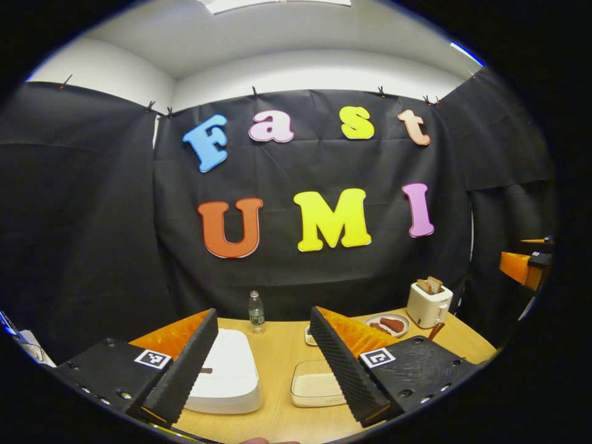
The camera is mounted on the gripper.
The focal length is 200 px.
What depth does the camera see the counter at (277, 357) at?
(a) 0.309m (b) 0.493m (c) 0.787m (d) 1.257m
(b)
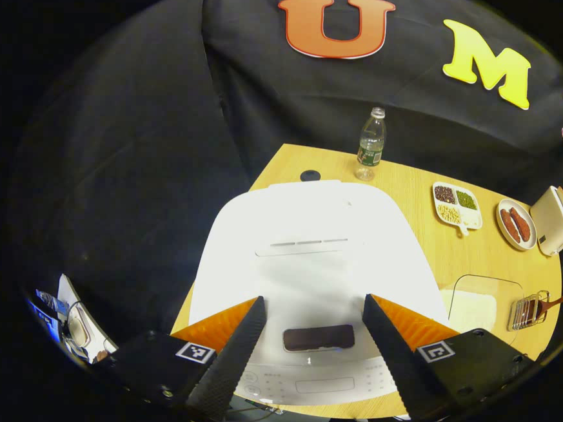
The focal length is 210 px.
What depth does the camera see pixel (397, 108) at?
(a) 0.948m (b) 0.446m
(b)
